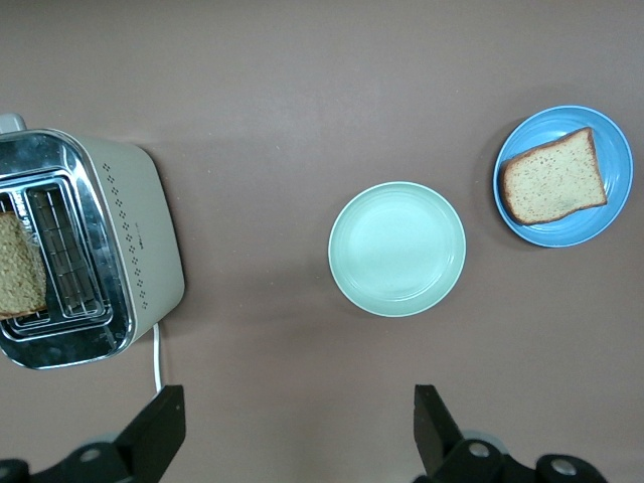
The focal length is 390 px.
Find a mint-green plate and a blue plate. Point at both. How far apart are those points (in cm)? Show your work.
Mint-green plate: pixel (396, 250), depth: about 58.3 cm
Blue plate: pixel (602, 223), depth: about 56.8 cm
Gap across the image: about 30.3 cm
Depth gap = 58.3 - 56.8 = 1.5 cm
Distance = sqrt(gap across the image^2 + depth gap^2) = sqrt(30.3^2 + 1.5^2) = 30.3 cm
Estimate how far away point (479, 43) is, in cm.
54.2
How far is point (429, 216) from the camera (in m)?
0.573
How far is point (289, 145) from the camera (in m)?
0.561
